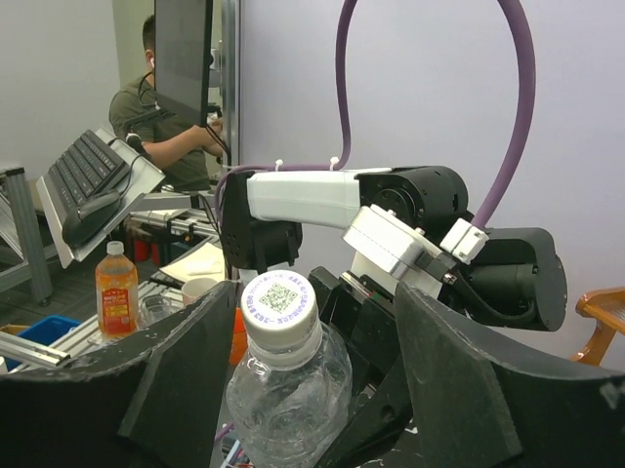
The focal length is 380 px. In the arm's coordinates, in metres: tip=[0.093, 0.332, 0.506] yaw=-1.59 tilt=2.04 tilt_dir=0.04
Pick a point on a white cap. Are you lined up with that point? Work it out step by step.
White cap: pixel (278, 301)
Going straight down, the gripper lands at: (307, 323)
Error right in the picture: about -0.012 m
Error up in the picture: about 0.007 m
Picture right, in the arm's axes = (cos(yaw), sin(yaw)) = (cos(-1.59), sin(-1.59)) = (-0.019, -1.000)
Picture up, in the arm's axes = (-sin(yaw), cos(yaw)) = (1.000, -0.019)
Move = error right * picture right + error up * picture up = -0.012 * (-0.019, -1.000) + 0.007 * (1.000, -0.019) = (0.007, 0.012) m
New position = tip + move = (0.093, 0.332) + (0.007, 0.012) = (0.100, 0.344) m
Distance to move = sqrt(0.007^2 + 0.012^2) = 0.014 m
Lined up (within 0.02 m)? 0.014 < 0.02, so yes
